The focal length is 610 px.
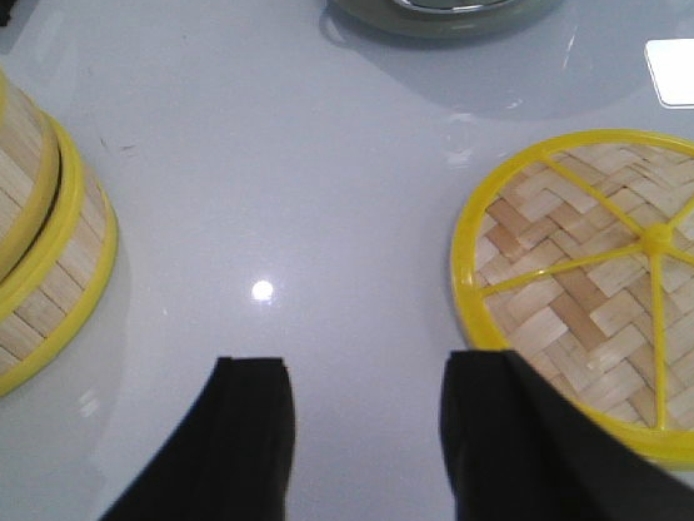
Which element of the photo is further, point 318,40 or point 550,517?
point 318,40

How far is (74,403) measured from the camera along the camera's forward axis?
0.372 m

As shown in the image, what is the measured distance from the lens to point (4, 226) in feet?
1.068

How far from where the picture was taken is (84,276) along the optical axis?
1.283ft

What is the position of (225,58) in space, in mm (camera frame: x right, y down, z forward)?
(-106, -176, 533)

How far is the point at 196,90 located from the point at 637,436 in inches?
16.04

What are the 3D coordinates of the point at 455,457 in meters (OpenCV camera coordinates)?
(0.017, 0.031, 0.098)

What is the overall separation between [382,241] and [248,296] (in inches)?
3.75

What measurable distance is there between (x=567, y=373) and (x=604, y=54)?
0.294m

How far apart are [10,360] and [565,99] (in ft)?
1.370

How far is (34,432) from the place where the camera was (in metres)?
0.365

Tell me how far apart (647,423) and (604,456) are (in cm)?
27.1

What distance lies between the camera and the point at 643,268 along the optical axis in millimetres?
339

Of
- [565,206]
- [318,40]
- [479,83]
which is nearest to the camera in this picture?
[565,206]

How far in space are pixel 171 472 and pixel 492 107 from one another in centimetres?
44.1

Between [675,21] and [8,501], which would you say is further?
[675,21]

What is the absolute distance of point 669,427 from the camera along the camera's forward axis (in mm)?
309

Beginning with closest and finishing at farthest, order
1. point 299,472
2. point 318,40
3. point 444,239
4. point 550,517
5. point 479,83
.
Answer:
1. point 550,517
2. point 299,472
3. point 444,239
4. point 479,83
5. point 318,40

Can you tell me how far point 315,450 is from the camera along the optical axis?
13.51 inches

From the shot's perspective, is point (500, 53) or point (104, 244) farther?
point (500, 53)

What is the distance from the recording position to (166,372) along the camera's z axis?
37.7 cm

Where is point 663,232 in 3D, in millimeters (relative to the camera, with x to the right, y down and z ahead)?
(174, -16, 338)

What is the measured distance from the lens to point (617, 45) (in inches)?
19.49
